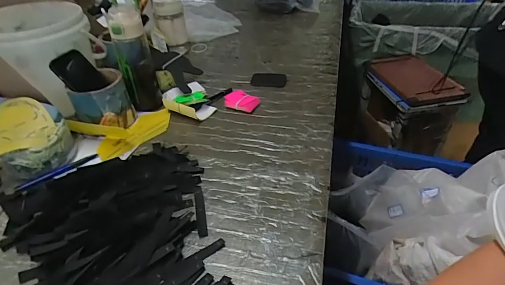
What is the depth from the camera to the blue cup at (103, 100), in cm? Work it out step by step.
Edge pixels: (99, 68), (123, 128)
Physical size parallel to the image plane ≈ 13.1 cm
Size in the image = √((123 − 99)² + (128 − 68)²) = 65 px
Focal length ≈ 320 px
Depth = focal length × physical size ÷ size in the image = 320 × 13.1 ÷ 65 = 64.5 cm
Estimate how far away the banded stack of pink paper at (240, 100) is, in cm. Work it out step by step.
Edge pixels: (224, 96), (258, 105)
Physical size parallel to the image plane ≈ 7.9 cm
Size in the image = √((258 − 224)² + (105 − 96)²) = 35 px
Depth = focal length × physical size ÷ size in the image = 320 × 7.9 ÷ 35 = 72.2 cm
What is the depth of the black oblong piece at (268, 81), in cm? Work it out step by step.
Edge pixels: (251, 79), (287, 81)
Physical size parallel to the image plane ≈ 9.1 cm
Size in the image = √((287 − 251)² + (81 − 79)²) = 36 px
Depth = focal length × physical size ÷ size in the image = 320 × 9.1 ÷ 36 = 80.9 cm
